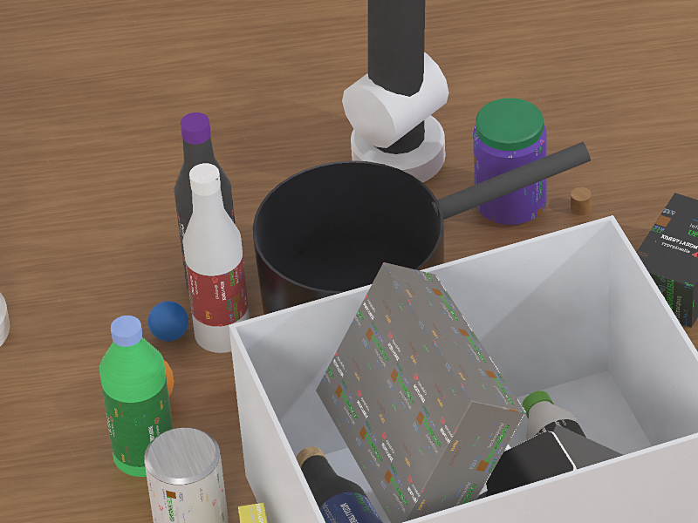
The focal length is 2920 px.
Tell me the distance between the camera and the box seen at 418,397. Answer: 2.69 m.
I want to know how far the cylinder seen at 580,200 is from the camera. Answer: 3.19 m.
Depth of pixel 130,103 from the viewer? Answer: 3.38 m.
